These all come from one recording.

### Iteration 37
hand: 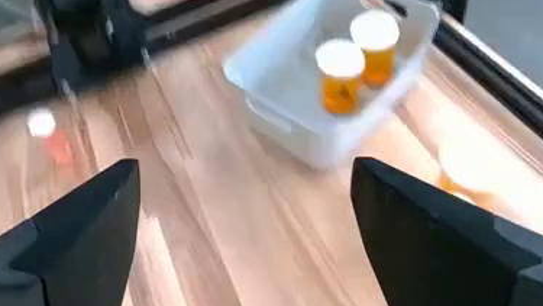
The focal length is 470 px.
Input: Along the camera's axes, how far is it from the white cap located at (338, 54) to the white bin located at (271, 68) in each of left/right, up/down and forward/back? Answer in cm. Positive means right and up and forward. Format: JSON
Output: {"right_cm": -5.7, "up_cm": -1.1, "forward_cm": 6.0}

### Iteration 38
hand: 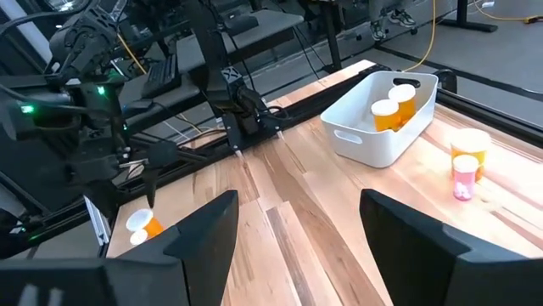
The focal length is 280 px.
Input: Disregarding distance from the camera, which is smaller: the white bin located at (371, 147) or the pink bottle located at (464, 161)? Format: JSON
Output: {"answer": "pink bottle"}
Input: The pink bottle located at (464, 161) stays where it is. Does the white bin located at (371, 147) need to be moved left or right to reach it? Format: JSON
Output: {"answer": "right"}
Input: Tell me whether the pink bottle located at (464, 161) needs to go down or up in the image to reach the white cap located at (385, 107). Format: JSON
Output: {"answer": "up"}
